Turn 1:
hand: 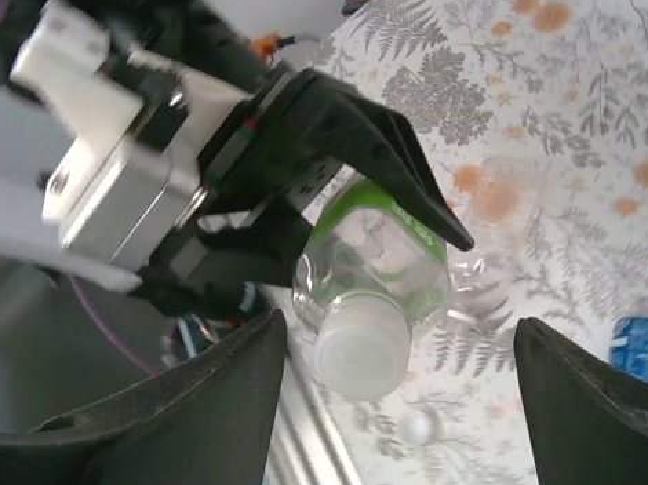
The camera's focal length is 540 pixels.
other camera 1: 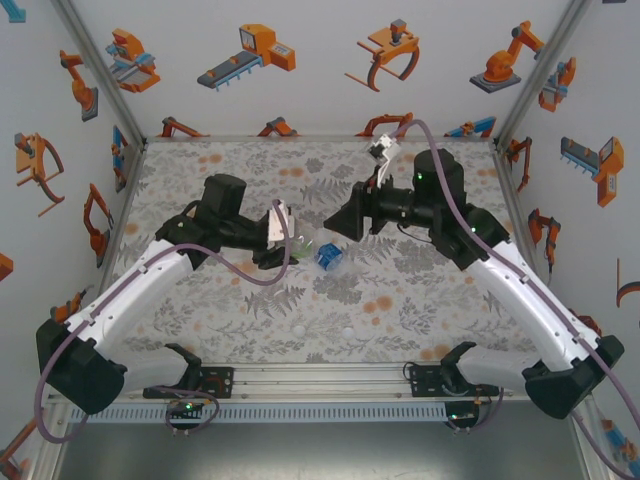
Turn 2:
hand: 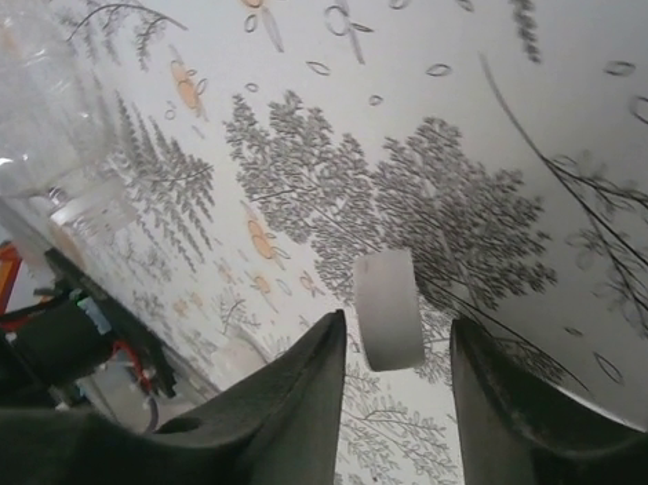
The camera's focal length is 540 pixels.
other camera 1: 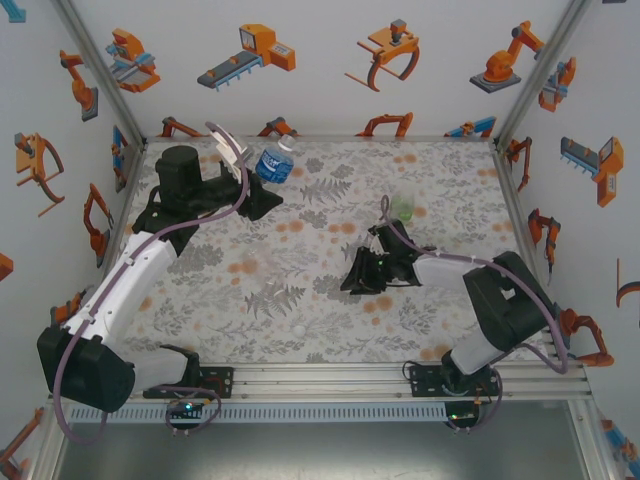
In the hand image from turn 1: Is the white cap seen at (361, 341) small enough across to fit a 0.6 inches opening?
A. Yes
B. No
B.
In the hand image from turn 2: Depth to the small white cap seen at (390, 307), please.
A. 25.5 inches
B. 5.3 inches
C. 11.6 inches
B.
